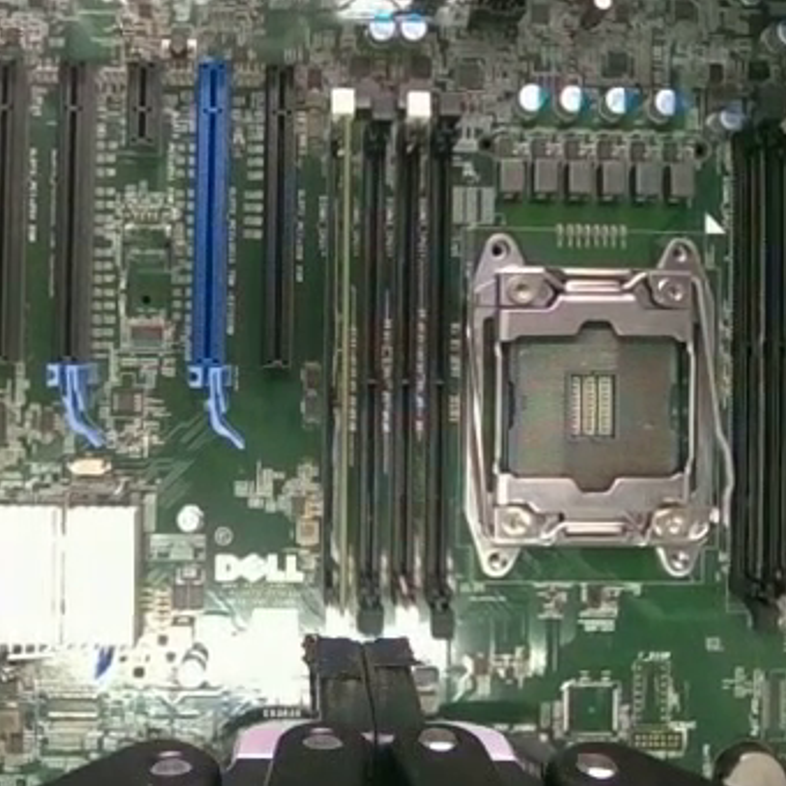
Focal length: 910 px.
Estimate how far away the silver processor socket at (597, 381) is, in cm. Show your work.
Actual span: about 8.4 cm
Edge pixels: (597, 269), (597, 544)
Apparent span = 544 - 269 = 275 px
Depth = focal length * actual span / apparent span = 910 * 8.4 / 275 = 27.8 cm
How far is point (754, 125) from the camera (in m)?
0.28
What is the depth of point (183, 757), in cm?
10.2
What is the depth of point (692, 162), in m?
0.28
